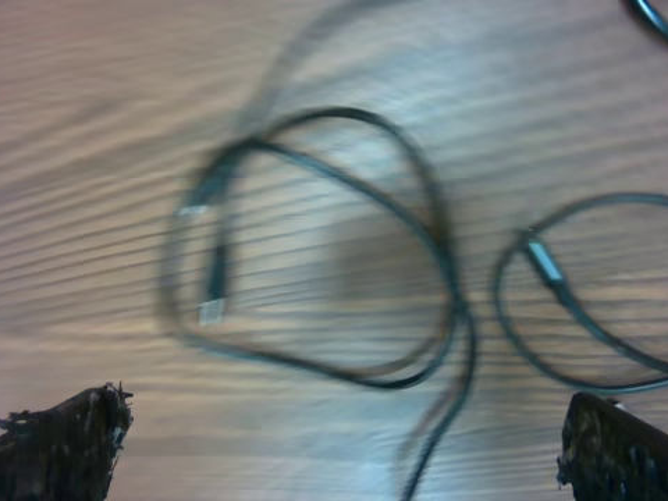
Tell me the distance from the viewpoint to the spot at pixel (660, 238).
20.1 cm from the camera.
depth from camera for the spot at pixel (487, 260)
I'd estimate 21.7 cm.
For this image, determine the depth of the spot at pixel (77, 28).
Depth: 23.5 cm.
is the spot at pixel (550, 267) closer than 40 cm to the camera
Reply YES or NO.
YES
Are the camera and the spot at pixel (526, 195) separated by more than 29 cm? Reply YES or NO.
NO
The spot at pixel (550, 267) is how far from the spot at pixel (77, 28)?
That's roughly 26.4 cm.
